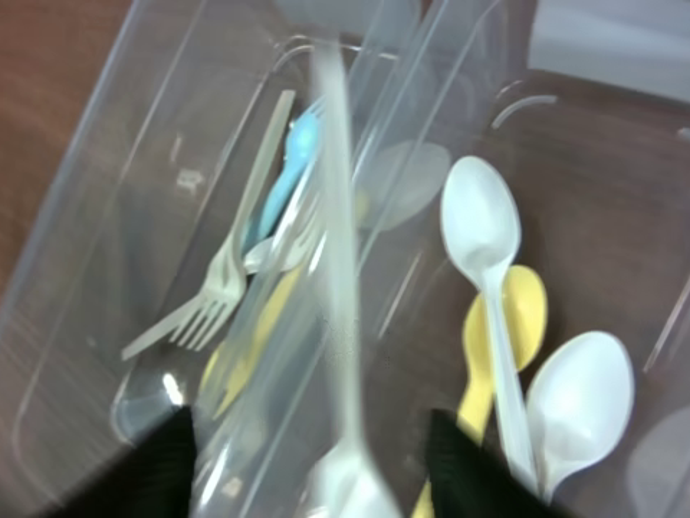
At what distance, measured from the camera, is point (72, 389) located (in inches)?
12.36

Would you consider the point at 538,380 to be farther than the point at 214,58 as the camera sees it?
No

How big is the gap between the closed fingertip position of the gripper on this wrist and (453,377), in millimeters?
155

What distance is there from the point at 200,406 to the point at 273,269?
95 mm

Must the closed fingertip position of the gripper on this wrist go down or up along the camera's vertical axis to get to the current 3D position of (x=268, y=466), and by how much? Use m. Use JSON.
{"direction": "down", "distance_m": 0.082}

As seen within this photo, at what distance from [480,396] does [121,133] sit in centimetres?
30.0

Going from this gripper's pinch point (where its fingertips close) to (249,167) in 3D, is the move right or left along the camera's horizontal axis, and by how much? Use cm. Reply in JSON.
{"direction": "left", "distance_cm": 5.4}

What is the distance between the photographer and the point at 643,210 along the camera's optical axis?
220mm

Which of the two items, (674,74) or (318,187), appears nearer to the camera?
(674,74)

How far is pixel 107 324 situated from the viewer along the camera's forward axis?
0.312 m

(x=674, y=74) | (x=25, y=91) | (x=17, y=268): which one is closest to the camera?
(x=674, y=74)

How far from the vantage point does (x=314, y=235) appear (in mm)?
264

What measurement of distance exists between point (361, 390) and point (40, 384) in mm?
244

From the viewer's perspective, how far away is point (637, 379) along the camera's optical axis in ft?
0.693

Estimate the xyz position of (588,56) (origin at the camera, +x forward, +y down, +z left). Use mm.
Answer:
(211, -89, -106)

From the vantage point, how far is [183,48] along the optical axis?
29.3 centimetres

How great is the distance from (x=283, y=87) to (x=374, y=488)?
0.779 ft

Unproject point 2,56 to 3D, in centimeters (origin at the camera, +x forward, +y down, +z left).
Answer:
(39.8, -18.4, 31.2)

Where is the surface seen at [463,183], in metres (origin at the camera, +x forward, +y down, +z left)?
(0.244, -0.039, -0.060)

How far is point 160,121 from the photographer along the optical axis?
32.3 centimetres

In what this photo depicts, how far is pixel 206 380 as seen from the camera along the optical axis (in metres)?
0.276

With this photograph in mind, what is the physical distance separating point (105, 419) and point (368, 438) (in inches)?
7.16

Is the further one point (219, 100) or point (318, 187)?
point (219, 100)

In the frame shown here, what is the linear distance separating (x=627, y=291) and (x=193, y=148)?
0.263 m

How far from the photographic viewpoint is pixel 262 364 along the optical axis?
26.5 centimetres

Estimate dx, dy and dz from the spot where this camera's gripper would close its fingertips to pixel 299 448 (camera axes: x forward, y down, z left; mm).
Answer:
(161, 70, 18)

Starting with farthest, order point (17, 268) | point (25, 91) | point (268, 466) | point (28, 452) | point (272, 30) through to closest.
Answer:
point (25, 91) > point (17, 268) > point (28, 452) > point (272, 30) > point (268, 466)
